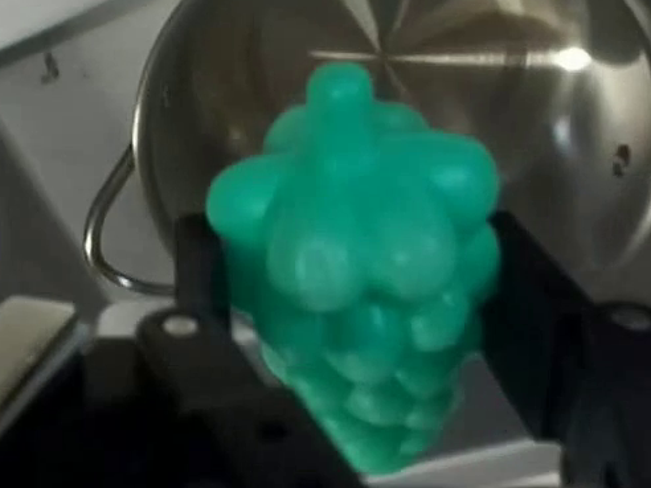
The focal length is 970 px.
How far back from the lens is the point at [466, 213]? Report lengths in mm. Roughly 150 mm.
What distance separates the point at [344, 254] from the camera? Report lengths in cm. Roughly 14.2 cm.
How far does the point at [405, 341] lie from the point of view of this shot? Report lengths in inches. Roughly 5.8 in.
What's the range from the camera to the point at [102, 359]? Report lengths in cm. Roughly 12.2 cm.
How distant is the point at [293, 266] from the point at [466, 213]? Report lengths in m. Roughly 0.028 m.
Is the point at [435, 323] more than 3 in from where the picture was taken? Yes.
